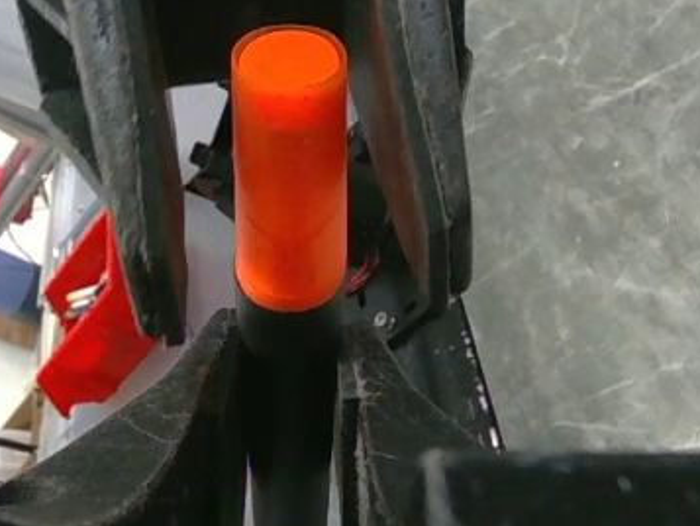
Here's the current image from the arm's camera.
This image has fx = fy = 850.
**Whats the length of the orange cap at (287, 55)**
1.5 inches end to end.

